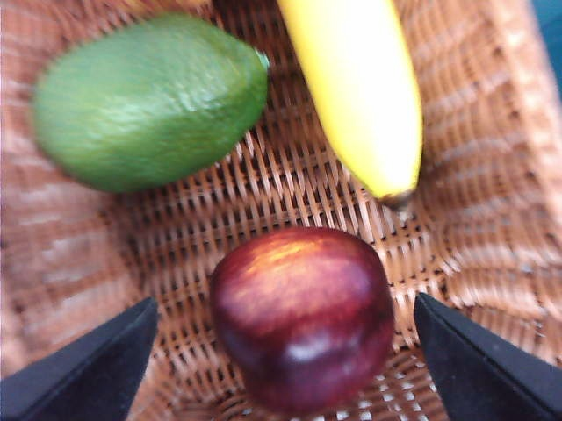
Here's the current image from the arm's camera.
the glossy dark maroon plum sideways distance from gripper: right: 0.4 centimeters
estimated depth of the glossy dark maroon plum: 12.4 centimeters
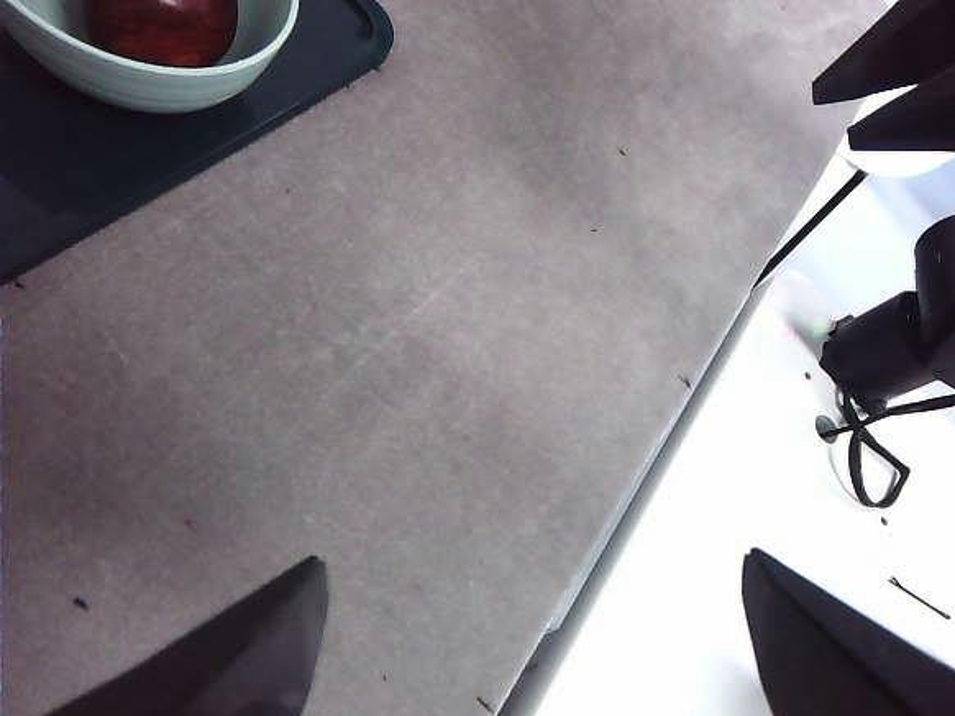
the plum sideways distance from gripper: left: 15.8 centimeters
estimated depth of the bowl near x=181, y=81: 27.8 centimeters
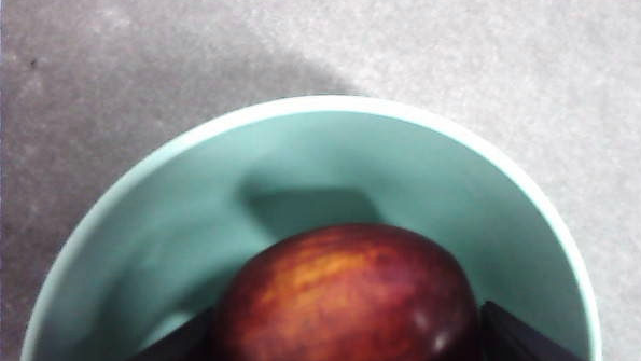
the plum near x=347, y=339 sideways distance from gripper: left: 0.2 centimeters
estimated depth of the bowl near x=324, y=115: 10.3 centimeters
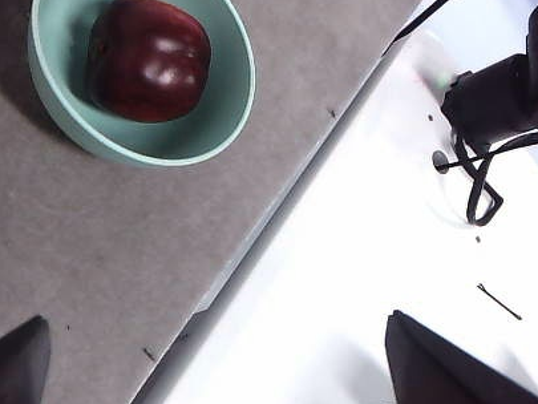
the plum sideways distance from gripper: left: 3.4 centimeters
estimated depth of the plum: 29.0 centimeters
